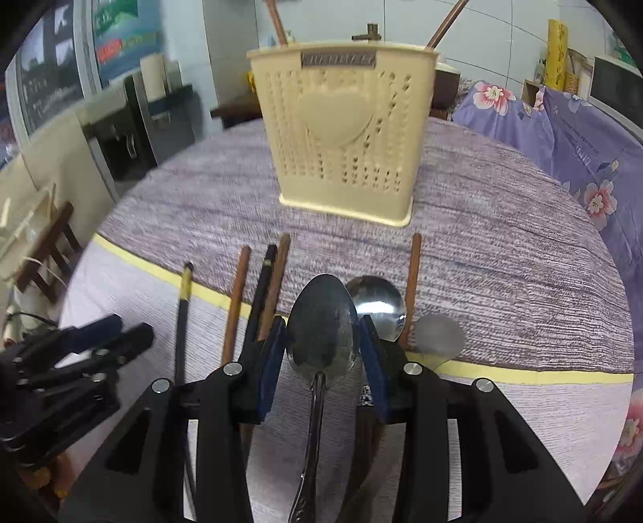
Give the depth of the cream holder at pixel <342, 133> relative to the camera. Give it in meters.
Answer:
0.170
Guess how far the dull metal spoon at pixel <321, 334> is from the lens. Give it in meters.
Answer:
0.117
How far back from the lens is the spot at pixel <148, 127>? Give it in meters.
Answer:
0.608
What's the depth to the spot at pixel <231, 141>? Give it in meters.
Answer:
0.402
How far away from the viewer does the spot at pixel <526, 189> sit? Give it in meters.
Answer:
0.263
